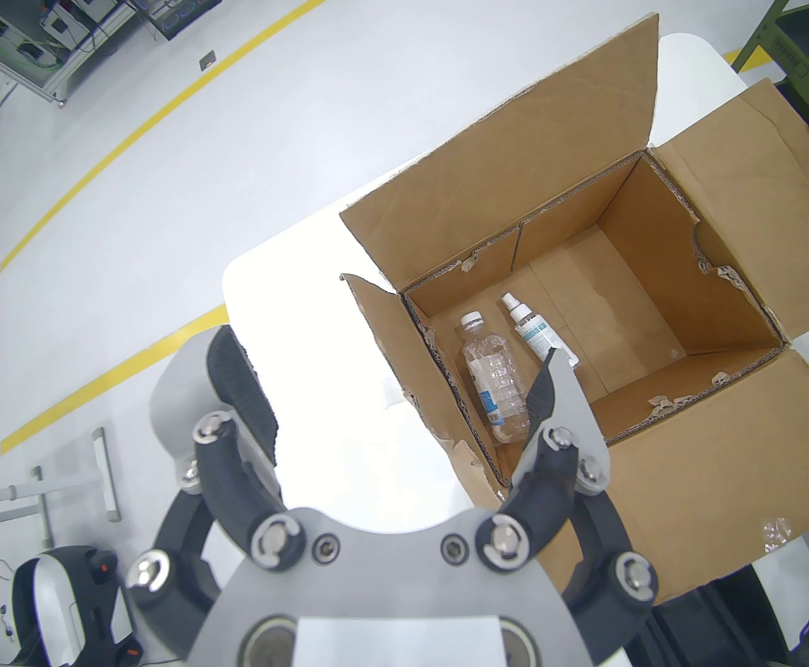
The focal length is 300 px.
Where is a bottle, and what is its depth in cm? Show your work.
Location: (495, 376)
Edge pixels: (471, 312), (519, 440)
Apparent span = sqrt((519 - 471)^2 + (440 - 312)^2) = 137 px
True span ≈ 18.5 cm
Distance from the camera = focal length * true span / apparent span = 300 * 18.5 / 137 = 40.5 cm
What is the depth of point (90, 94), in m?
2.025
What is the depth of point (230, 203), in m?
1.449
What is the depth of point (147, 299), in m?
1.515
